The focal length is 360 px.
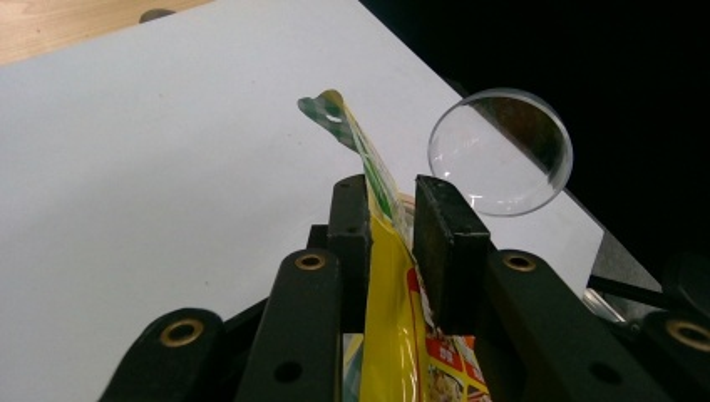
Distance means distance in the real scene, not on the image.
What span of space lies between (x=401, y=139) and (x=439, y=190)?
0.30 metres

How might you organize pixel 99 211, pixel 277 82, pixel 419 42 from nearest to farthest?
pixel 99 211
pixel 277 82
pixel 419 42

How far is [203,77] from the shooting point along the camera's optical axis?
334 millimetres

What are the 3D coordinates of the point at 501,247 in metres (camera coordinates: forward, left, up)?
(0.381, -0.154, -0.048)

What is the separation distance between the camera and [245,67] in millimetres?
358

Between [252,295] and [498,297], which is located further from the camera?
[252,295]

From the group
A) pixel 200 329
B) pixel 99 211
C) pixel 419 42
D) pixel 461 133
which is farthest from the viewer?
pixel 419 42

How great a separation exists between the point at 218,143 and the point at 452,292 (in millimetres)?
277

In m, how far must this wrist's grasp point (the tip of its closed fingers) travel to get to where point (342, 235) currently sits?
0.04

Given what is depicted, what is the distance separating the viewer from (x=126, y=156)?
27.6 centimetres

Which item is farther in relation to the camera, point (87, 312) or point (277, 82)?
point (277, 82)

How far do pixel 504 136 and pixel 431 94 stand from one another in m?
0.26

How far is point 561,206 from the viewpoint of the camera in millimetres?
447

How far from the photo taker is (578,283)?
0.40 meters

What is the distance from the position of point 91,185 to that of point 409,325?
26.8 centimetres

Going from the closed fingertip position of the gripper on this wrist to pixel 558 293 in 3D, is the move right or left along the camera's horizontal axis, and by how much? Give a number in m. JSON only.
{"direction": "right", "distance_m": 0.027}

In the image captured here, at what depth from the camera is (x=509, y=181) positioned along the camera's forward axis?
8.72 inches

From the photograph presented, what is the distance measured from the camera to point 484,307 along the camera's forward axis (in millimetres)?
78

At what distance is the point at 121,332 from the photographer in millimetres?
226

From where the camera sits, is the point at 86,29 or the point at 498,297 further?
the point at 86,29

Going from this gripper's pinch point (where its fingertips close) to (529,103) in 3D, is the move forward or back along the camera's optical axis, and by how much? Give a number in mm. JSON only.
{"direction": "forward", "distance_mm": 77}

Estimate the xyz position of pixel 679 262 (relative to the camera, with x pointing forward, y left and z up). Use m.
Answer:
(0.379, -0.340, -0.064)

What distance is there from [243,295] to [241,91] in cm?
19.2

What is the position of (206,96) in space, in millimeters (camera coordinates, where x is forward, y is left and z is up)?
(327, 134, 95)

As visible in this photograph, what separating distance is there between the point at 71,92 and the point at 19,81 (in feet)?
0.10

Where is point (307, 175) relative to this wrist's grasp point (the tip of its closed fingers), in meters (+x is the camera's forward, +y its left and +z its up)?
(0.219, 0.053, 0.026)

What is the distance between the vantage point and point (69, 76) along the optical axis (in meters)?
0.29
